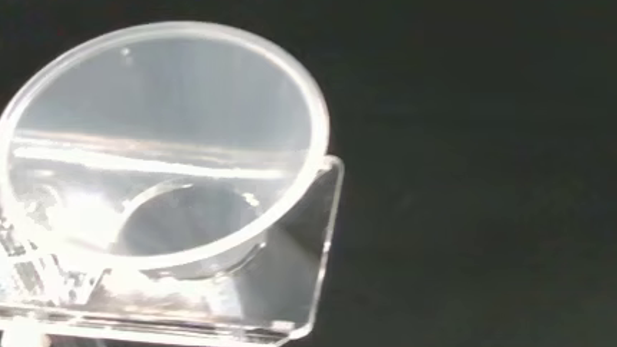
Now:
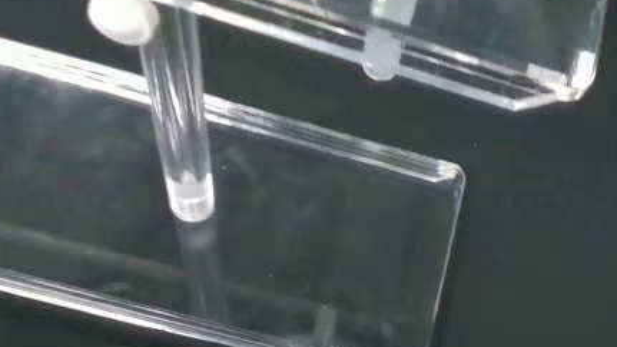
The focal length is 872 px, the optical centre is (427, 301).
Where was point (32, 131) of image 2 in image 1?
out of view
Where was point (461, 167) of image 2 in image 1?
out of view
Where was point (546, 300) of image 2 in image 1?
out of view
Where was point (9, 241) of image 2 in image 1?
out of view
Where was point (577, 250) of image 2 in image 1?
out of view
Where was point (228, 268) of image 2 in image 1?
out of view
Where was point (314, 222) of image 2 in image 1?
out of view
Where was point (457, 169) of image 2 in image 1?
out of view
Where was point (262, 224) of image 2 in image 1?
out of view
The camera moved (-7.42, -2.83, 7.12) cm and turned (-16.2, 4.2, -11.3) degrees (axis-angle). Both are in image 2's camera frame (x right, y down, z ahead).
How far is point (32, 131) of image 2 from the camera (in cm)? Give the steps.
In image 1: out of view, so can't triangulate
Depth by eye: about 33.1 cm
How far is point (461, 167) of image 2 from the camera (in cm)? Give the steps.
In image 1: out of view, so can't triangulate
Depth by eye: about 36.3 cm
